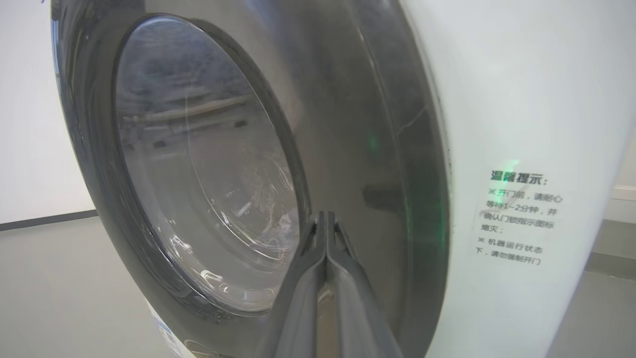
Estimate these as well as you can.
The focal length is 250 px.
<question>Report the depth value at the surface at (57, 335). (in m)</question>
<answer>0.557 metres.</answer>
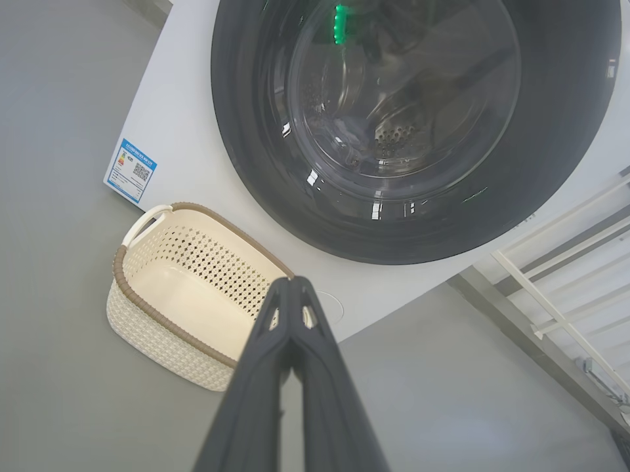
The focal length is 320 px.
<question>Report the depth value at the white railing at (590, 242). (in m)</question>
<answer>1.260 metres.</answer>
